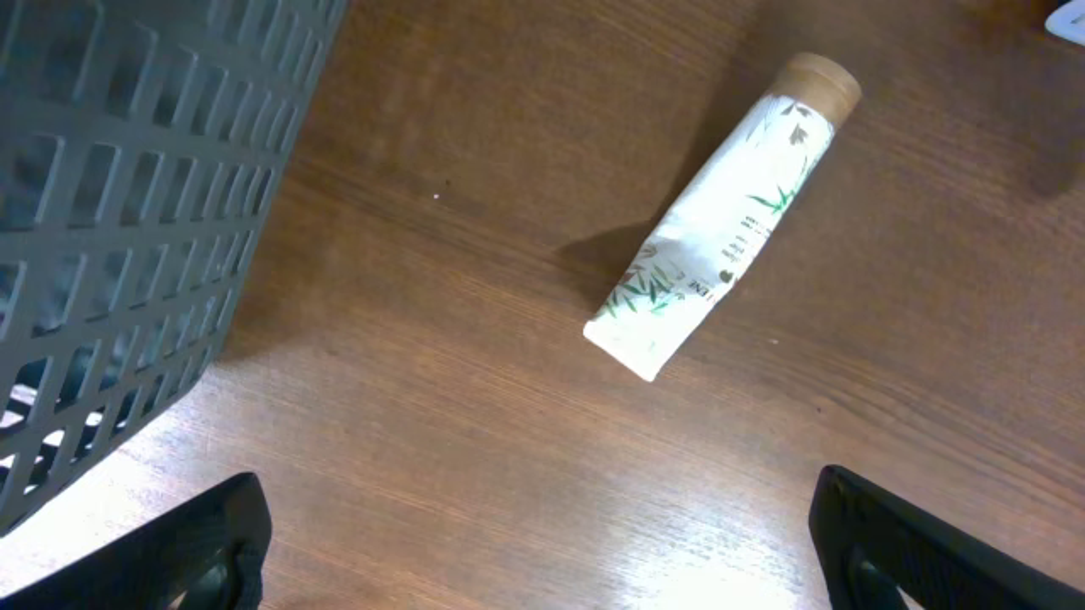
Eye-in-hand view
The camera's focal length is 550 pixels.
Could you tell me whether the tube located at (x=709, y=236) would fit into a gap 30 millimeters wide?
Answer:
no
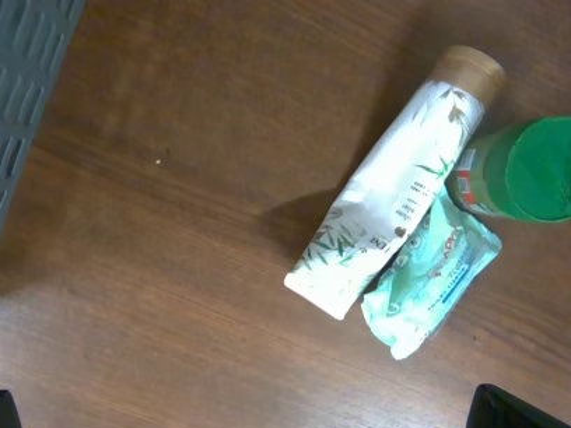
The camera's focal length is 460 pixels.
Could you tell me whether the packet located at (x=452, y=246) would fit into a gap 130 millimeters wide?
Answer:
yes
